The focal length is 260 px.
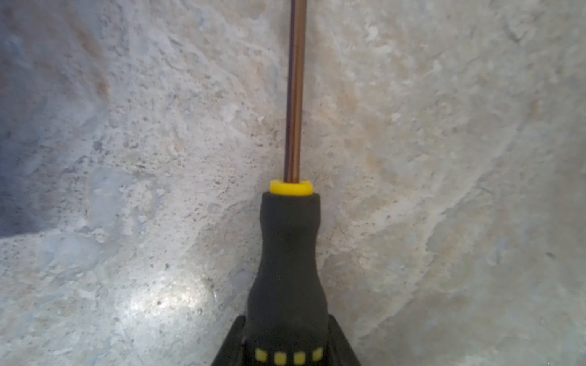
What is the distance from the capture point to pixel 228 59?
0.081m

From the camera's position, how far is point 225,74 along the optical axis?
0.082 m

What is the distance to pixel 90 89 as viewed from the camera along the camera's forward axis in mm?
81

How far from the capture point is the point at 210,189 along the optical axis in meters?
0.087

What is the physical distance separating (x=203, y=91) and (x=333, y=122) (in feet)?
0.144

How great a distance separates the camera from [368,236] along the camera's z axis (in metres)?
0.093

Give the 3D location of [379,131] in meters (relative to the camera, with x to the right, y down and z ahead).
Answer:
(0.029, -0.016, 0.088)

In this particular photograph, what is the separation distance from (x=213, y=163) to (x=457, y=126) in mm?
84

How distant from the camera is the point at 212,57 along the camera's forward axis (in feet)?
0.266

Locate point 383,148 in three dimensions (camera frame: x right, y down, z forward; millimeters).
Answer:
(31, -11, 89)

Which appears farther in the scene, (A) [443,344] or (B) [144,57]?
(A) [443,344]

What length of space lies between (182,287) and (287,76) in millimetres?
78

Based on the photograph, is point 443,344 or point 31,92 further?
point 443,344

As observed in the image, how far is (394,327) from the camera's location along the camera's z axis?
3.92 inches

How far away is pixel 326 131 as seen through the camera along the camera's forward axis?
87 mm

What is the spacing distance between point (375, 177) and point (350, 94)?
2.8 cm

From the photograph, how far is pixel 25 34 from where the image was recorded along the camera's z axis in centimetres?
7.7

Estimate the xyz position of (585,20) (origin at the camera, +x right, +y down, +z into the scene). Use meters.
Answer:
(0.094, -0.049, 0.086)

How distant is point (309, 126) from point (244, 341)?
0.209ft

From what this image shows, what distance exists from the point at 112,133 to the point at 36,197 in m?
0.034
